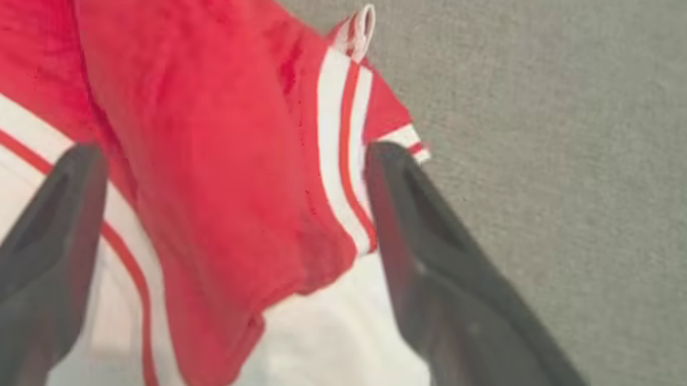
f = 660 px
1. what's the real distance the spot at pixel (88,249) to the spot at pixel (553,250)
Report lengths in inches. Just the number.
9.0
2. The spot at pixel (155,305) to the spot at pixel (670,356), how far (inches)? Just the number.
8.8
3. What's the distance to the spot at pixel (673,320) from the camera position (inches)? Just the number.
11.5
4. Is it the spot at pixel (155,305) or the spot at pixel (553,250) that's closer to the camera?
spot at pixel (155,305)
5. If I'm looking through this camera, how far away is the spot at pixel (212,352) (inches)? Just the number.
4.8
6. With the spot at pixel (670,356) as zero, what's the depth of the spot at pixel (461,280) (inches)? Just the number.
-8.1
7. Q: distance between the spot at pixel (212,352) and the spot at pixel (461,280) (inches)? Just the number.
2.2
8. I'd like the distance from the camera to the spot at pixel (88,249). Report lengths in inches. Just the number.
3.5
